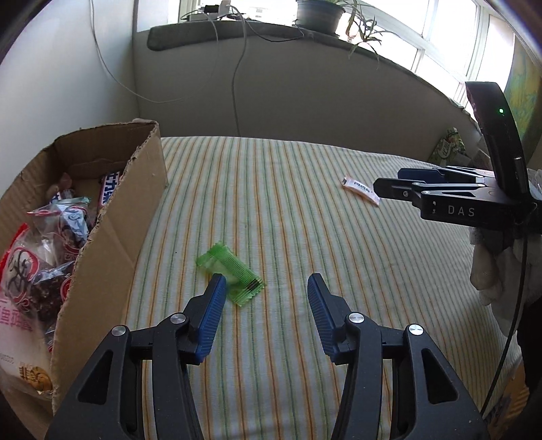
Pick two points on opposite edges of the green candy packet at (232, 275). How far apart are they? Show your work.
True size ≈ 4.3 cm
Opposite edges: (208, 250), (253, 296)
Size in pixels = √((253 - 208)² + (296 - 250)²) = 64 px
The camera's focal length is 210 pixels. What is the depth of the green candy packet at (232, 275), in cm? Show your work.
Depth = focal length · true size / size in pixels = 210 · 4.3 / 64 = 14.1 cm
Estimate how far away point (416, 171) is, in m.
0.18
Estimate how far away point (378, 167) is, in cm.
25.8
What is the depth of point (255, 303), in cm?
12.6
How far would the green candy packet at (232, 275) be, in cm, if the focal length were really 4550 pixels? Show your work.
Depth = focal length · true size / size in pixels = 4550 · 4.3 / 64 = 305.7 cm
